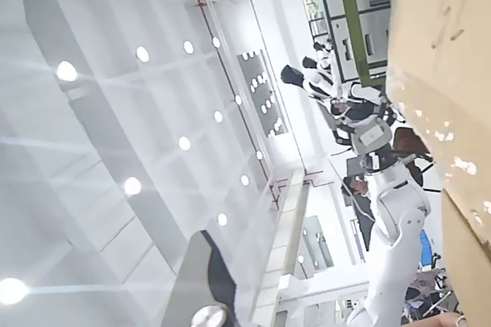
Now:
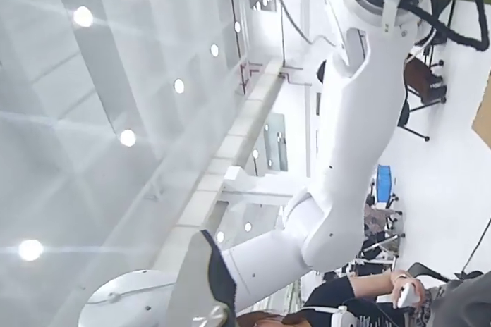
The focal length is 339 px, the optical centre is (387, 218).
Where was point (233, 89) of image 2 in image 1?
[268, 208]
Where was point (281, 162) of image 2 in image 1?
[326, 259]
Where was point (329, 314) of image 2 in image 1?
out of view
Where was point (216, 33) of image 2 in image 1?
[243, 165]
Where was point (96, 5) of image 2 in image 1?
[141, 173]
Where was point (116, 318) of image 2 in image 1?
out of view
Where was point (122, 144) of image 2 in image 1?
hidden
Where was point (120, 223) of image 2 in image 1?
out of view
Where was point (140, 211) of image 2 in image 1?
out of view
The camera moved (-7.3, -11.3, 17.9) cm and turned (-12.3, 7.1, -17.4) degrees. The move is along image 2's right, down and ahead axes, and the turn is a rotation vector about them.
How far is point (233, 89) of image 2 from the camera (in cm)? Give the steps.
Match in image 1: (268, 208)
Lens distortion: small
Without the rotation = (268, 208) rotated by (12.3, -7.1, 17.4) degrees = (234, 86)
Shift in y = 86 - 89 = -3 px, too small to triangulate
Estimated depth ≈ 607.2 cm
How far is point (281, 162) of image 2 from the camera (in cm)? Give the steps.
Match in image 1: (326, 259)
Lens distortion: small
Without the rotation = (326, 259) rotated by (12.3, -7.1, 17.4) degrees = (283, 160)
Shift in x = 283 - 281 = 2 px, too small to triangulate
Estimated depth ≈ 600.4 cm
